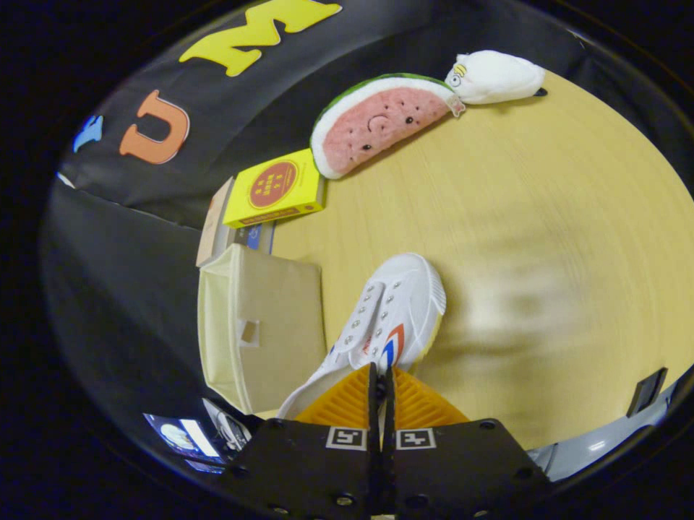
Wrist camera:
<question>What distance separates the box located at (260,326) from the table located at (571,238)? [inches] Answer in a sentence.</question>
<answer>Measured point to point, the box located at (260,326) and the table located at (571,238) are 15.6 inches apart.</answer>
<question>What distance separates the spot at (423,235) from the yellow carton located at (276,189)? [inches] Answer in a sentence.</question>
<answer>Measured point to point, the spot at (423,235) and the yellow carton located at (276,189) are 13.0 inches apart.</answer>
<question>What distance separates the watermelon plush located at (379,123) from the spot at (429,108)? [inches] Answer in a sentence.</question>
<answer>Measured point to point, the watermelon plush located at (379,123) and the spot at (429,108) are 3.4 inches apart.</answer>
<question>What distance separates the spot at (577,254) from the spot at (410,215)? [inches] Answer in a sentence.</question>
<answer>Measured point to point, the spot at (577,254) and the spot at (410,215) are 9.2 inches apart.</answer>
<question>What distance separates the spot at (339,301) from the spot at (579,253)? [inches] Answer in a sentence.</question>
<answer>Measured point to point, the spot at (339,301) and the spot at (579,253) are 13.5 inches apart.</answer>
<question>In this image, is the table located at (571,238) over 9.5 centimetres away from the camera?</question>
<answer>Yes.</answer>
